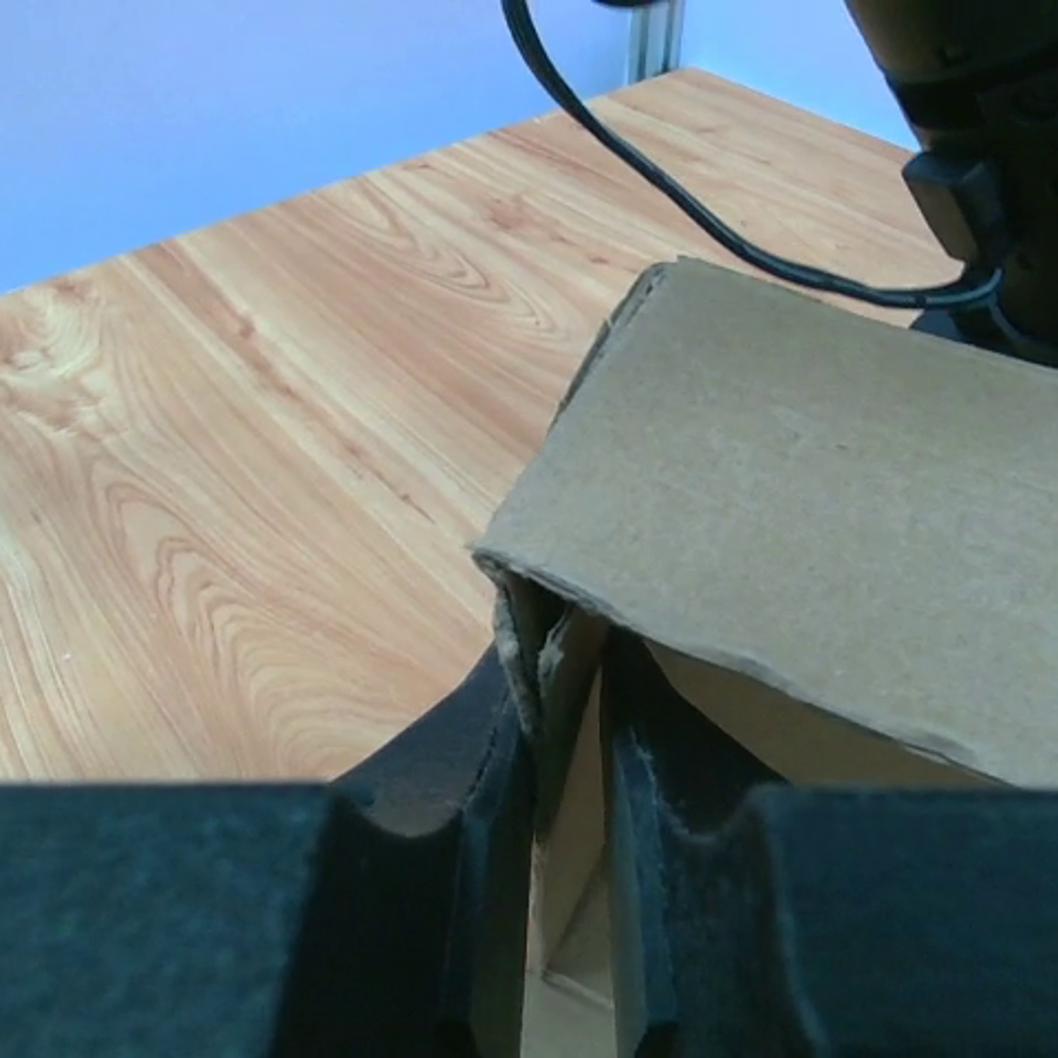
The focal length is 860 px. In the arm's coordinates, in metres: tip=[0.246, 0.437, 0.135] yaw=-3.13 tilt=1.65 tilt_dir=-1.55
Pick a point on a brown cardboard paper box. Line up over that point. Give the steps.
Brown cardboard paper box: at (913, 556)
Where the gripper would land: (538, 909)
Gap right in the image ~ 0.039 m
Gap up in the image ~ -0.032 m, ignoring height (the point only appears above the landing spot because of the viewpoint)
Image right, in the arm's axes = (cos(yaw), sin(yaw)) = (cos(-3.13), sin(-3.13)) = (-1.000, -0.012)
Image up, in the arm's axes = (-sin(yaw), cos(yaw)) = (0.012, -1.000)
Move = gap right * image right + gap up * image up = 0.039 * (-1.000, -0.012) + (-0.032) * (0.012, -1.000) = (-0.039, 0.032) m
Goal = tip + move = (0.246, 0.437) + (-0.039, 0.032) = (0.207, 0.469) m
Distance to move = sqrt((-0.039)**2 + 0.032**2) = 0.050 m
Lined up before moving (within 0.02 m)? 0.050 >= 0.02, so no
